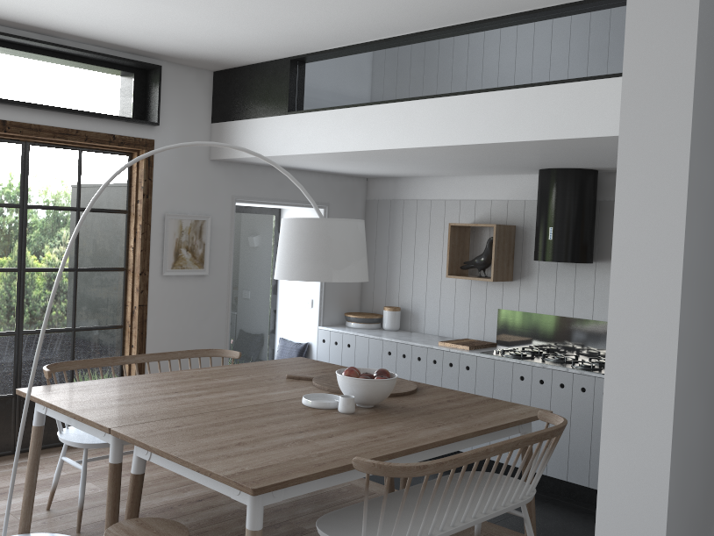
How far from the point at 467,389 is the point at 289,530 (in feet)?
7.40

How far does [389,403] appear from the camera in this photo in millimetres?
4045

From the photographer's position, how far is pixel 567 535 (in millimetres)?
4837

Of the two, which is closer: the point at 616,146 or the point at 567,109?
the point at 567,109

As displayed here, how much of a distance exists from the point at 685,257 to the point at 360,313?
17.8 feet

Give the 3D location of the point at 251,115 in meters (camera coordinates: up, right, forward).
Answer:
(1.14, -0.79, 5.71)

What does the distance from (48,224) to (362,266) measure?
8.94 ft

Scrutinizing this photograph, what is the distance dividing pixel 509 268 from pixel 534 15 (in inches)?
101

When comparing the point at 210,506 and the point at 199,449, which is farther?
the point at 210,506

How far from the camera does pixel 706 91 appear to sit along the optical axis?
6.58 feet

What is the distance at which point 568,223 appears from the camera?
225 inches

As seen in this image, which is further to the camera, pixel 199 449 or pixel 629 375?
pixel 199 449

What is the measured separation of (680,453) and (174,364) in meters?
4.50

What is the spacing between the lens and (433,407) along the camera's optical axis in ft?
13.2

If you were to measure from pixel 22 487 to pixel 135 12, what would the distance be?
2906 millimetres

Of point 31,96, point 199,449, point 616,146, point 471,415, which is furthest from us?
point 31,96

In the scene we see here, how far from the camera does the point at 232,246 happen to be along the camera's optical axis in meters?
6.27

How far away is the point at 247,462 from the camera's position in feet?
9.46

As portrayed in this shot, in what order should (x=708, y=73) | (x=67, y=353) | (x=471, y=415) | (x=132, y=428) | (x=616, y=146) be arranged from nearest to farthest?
1. (x=708, y=73)
2. (x=132, y=428)
3. (x=471, y=415)
4. (x=616, y=146)
5. (x=67, y=353)

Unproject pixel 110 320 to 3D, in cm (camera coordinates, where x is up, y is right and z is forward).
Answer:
(-39, -183, 564)

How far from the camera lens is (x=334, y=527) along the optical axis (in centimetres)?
309

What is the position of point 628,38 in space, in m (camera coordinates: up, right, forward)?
(0.59, 0.69, 2.04)

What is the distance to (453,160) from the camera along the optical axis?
5.46 metres
